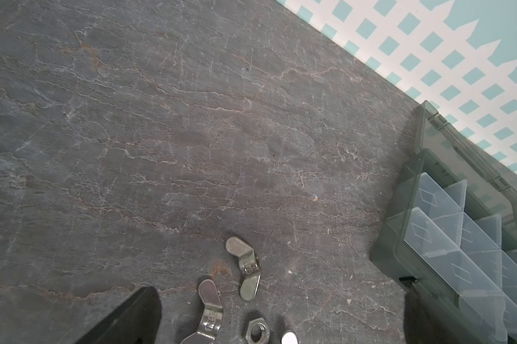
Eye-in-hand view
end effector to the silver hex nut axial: 6.5 cm
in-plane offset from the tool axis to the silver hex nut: Left by 2.3 cm, down by 13.5 cm
